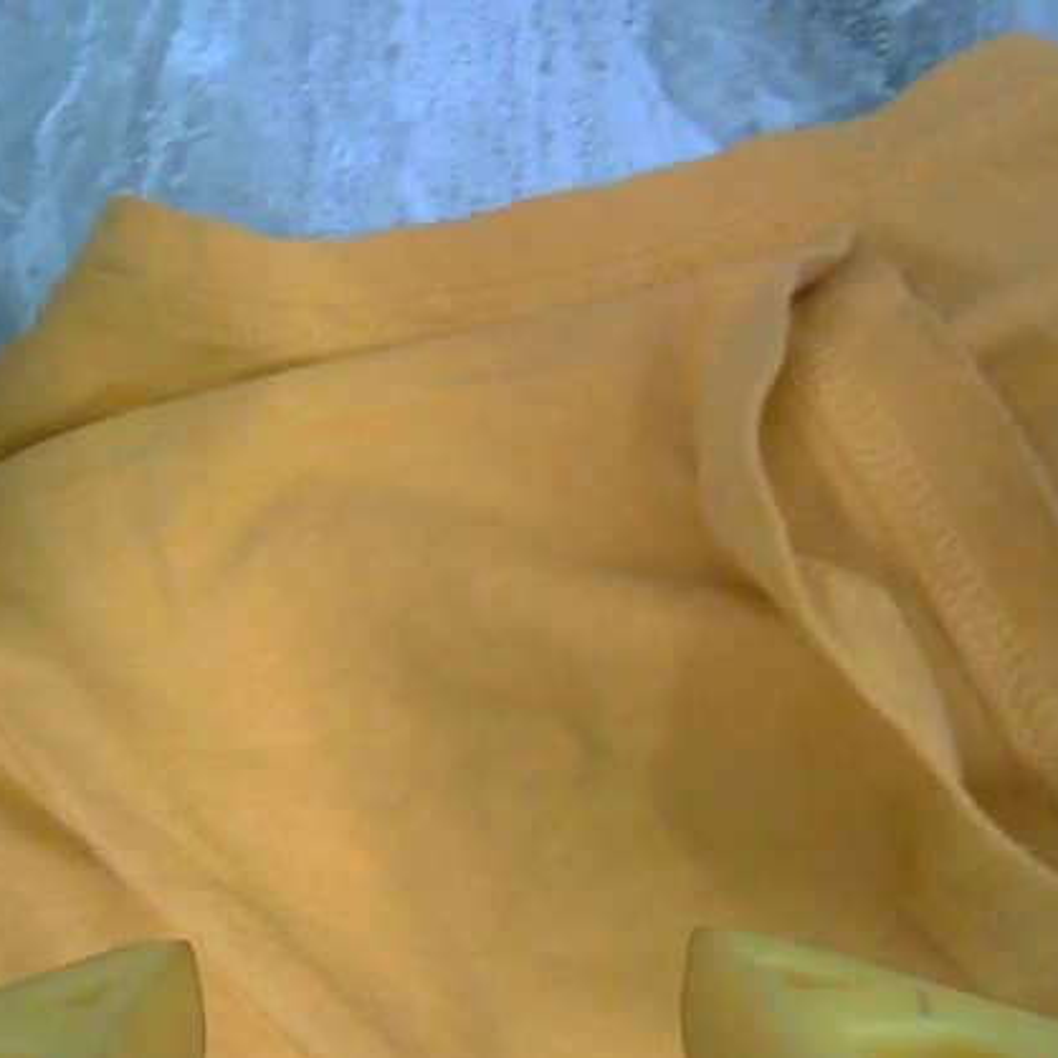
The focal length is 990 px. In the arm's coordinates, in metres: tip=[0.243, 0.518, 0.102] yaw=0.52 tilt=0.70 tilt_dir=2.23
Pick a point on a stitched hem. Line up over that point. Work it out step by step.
Stitched hem: pixel (937, 545)
Going straight down, the gripper lands at: (498, 929)
Gap right in the image ≈ 0.075 m
Gap up in the image ≈ 0.059 m
Image right, in the arm's axes = (cos(yaw), sin(yaw)) = (cos(0.52), sin(0.52)) = (0.868, 0.497)
Image up, in the arm's axes = (-sin(yaw), cos(yaw)) = (-0.497, 0.868)
Move = gap right × image right + gap up × image up = 0.075 × (0.868, 0.497) + 0.059 × (-0.497, 0.868) = (0.036, 0.088) m
New position = tip + move = (0.243, 0.518) + (0.036, 0.088) = (0.279, 0.606) m
Distance to move = √(0.036² + 0.088²) = 0.095 m
Lined up before the move (within 0.02 m)? 0.095 ≥ 0.02, so no
